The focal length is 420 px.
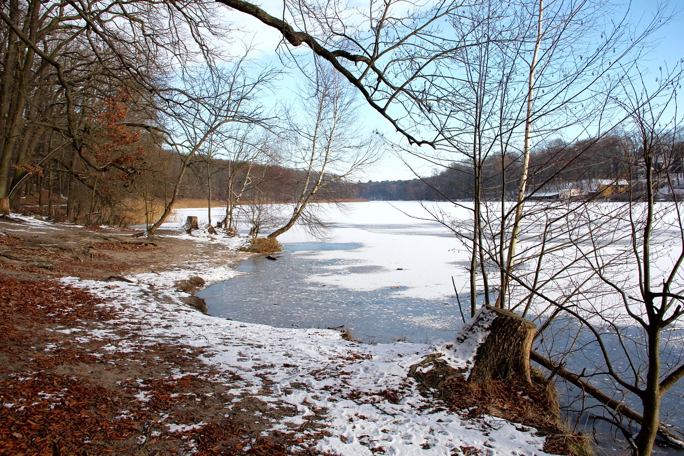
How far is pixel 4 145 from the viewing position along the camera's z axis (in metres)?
13.1

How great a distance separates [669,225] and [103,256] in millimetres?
12307

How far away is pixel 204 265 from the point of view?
13227mm

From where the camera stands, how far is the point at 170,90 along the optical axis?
18.4 ft

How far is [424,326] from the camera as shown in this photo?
732 cm

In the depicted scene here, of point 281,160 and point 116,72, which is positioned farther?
point 281,160

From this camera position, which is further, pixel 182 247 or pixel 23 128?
pixel 182 247

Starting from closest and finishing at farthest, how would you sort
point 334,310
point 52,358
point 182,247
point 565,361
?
1. point 52,358
2. point 565,361
3. point 334,310
4. point 182,247

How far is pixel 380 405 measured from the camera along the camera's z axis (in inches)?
134

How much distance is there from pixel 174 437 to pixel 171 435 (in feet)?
0.08

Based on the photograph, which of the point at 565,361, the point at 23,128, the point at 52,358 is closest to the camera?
the point at 52,358

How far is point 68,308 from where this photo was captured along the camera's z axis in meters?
5.73

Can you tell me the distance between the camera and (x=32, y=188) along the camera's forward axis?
3294 centimetres

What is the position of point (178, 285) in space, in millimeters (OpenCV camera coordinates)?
(-3764, 1318, 9680)

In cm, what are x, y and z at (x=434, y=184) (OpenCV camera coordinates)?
(114, -54, 517)

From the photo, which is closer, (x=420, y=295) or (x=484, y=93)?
(x=484, y=93)

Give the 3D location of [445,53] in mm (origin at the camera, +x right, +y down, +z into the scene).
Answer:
(1003, -1681, 4051)

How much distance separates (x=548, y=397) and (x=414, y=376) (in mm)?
1251

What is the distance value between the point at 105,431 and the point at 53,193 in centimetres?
3648

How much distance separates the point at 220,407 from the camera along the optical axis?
10.4 feet

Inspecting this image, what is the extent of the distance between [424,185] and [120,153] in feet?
48.8

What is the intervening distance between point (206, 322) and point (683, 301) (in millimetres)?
5505

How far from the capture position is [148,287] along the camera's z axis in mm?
8336
